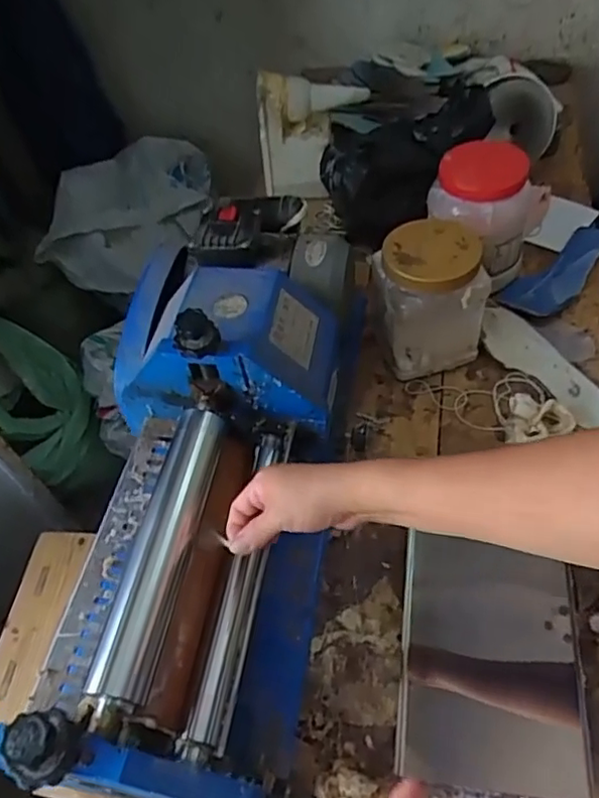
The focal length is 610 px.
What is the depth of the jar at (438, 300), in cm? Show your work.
Opposite edges: (429, 218), (429, 375)
Real span ≈ 20.5 cm
Apparent span = 375 − 218 = 157 px
Depth = focal length × real span / apparent span = 610 × 20.5 / 157 = 79.6 cm
